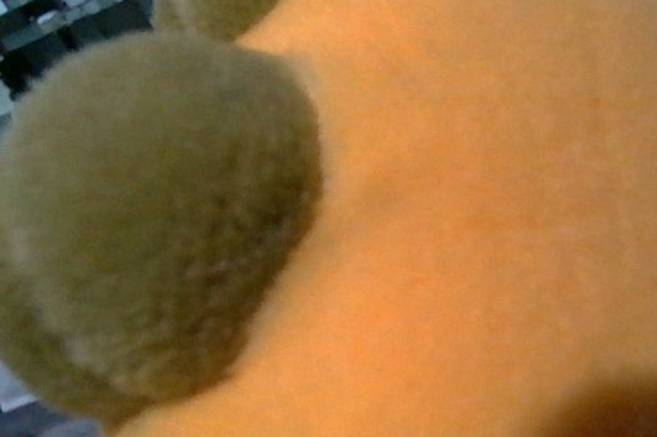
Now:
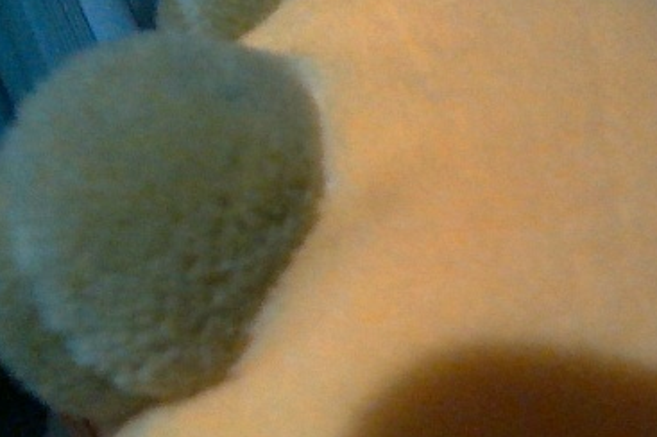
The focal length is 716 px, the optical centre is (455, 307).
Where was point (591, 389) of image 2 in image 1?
moved
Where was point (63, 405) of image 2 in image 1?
on the gripper
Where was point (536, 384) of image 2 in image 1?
moved
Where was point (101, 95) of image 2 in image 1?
on the gripper
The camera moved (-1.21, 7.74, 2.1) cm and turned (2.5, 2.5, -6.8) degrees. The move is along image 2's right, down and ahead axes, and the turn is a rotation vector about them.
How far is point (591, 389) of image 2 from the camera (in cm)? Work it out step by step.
In image 1: it moved, so can't triangulate
Depth ≈ 5.6 cm
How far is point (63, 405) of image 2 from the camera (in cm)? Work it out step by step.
In image 1: it moves with the camera, so can't triangulate
Depth ≈ 5.8 cm
